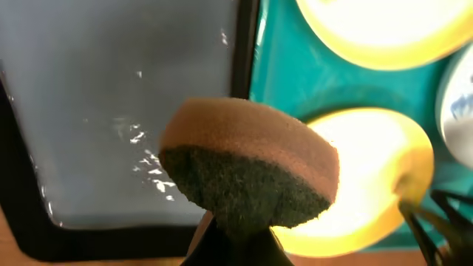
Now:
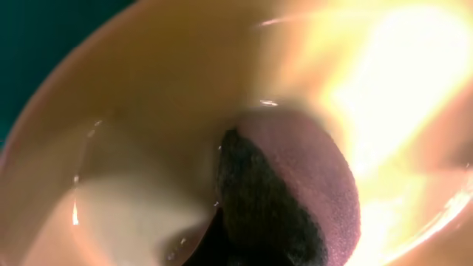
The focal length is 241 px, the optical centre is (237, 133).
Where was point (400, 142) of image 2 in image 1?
[386, 152]
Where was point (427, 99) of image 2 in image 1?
[396, 138]
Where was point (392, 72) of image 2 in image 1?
[386, 127]
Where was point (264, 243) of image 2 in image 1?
on the gripper
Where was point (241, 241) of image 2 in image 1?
on the gripper
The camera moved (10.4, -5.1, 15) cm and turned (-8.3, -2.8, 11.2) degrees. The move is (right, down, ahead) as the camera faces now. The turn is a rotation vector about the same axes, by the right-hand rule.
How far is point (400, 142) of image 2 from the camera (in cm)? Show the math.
Match in image 1: (386, 152)
Lens distortion: small
Corrected for the turn = (386, 152) rotated by (8.3, 2.8, -11.2) degrees = (401, 86)
Shift in y = 86 - 142 = -56 px
Pixels from centre = 86 - 133 = -47 px
Depth = (focal length * move down - pixels from centre * move ahead) / shift = (241 * (-5.1) - (-47) * 15) / (-56) = (-1229.1 - (-705)) / (-56) = -524.1 / (-56) = 9.4 cm
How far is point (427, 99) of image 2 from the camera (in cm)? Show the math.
Match in image 1: (396, 138)
Lens distortion: small
Corrected for the turn = (396, 138) rotated by (8.3, 2.8, -11.2) degrees = (411, 69)
Shift in y = 69 - 99 = -30 px
Pixels from centre = 69 - 133 = -64 px
Depth = (focal length * move down - pixels from centre * move ahead) / shift = (241 * (-5.1) - (-64) * 15) / (-30) = (-1229.1 - (-960)) / (-30) = -269.1 / (-30) = 9.0 cm
